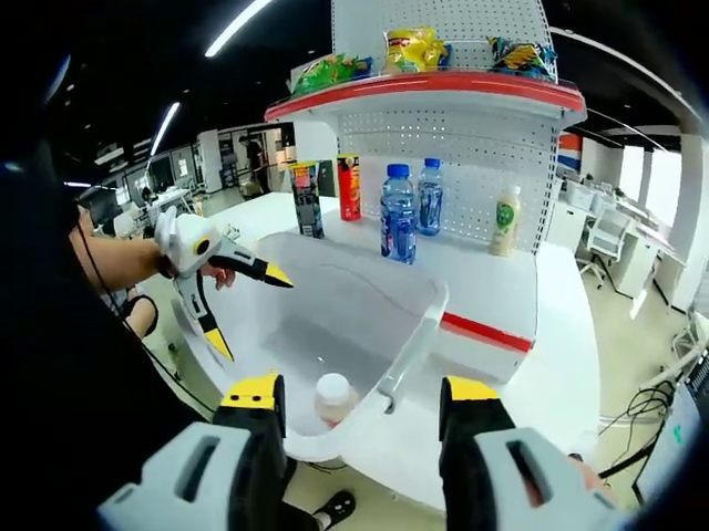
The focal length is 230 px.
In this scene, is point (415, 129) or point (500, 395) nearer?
point (500, 395)

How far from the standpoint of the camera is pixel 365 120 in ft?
2.127

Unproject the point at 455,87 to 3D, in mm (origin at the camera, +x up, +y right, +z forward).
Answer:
(254, 129, 241)

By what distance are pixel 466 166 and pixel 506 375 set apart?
523mm

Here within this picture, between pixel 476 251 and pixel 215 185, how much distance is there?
24.083 feet

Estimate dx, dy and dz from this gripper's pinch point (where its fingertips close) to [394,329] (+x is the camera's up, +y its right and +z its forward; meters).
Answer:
(-0.061, 0.044, 0.289)

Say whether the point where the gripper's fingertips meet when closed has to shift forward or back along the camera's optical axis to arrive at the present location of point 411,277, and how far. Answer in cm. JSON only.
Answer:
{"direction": "forward", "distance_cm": 23.3}

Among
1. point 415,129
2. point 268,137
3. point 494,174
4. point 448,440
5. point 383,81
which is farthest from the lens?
point 268,137

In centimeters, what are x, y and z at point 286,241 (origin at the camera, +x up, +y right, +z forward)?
(5.6, -17.7, 50.5)

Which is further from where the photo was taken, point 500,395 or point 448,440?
point 500,395

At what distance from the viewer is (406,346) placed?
0.749 feet

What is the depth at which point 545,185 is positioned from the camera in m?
0.433

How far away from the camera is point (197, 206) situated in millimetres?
1271

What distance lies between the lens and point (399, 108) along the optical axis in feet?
1.851

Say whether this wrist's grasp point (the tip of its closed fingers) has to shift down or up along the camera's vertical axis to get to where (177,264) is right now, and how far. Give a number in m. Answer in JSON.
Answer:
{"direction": "up", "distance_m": 0.057}

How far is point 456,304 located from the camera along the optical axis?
1.237 feet

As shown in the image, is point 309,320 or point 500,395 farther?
point 309,320

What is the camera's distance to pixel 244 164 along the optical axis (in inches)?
233.32

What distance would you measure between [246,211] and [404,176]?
1509 millimetres

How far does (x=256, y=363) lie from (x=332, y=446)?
0.395m

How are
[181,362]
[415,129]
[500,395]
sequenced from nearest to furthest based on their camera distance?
[500,395], [415,129], [181,362]

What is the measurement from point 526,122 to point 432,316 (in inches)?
21.07

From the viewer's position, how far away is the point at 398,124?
1.960ft

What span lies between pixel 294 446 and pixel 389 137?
29.41 inches

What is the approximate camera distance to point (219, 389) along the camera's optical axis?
7.13 inches

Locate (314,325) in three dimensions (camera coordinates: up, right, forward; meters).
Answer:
(-0.147, -0.125, 0.555)

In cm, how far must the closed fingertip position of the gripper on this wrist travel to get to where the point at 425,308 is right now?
23.7
